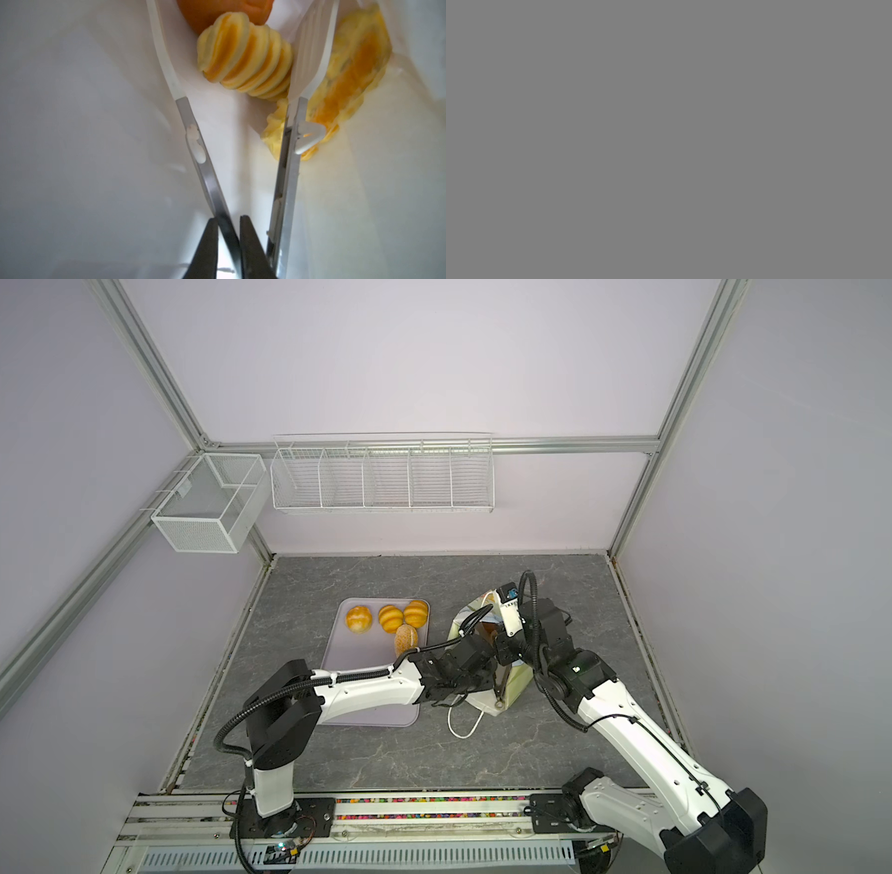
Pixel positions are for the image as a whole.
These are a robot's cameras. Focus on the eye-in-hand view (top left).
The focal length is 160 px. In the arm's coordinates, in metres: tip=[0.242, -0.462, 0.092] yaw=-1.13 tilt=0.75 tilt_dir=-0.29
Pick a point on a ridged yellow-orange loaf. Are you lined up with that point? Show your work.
Ridged yellow-orange loaf: pixel (243, 55)
Spot straight below the gripper: (224, 228)
Gap right in the image ≈ 0.028 m
Gap up in the image ≈ 0.116 m
Image right, in the arm's axes = (cos(yaw), sin(yaw)) = (cos(-1.13), sin(-1.13)) = (0.427, -0.904)
Image up, in the arm's axes = (-sin(yaw), cos(yaw)) = (0.904, 0.427)
Move = gap right · image right + gap up · image up = 0.028 · (0.427, -0.904) + 0.116 · (0.904, 0.427) = (0.117, 0.024) m
Goal = tip + move = (0.242, -0.462) + (0.117, 0.024) = (0.359, -0.438) m
Length of the move = √(0.117² + 0.024²) = 0.119 m
Lined up (within 0.02 m)? 0.119 ≥ 0.02, so no
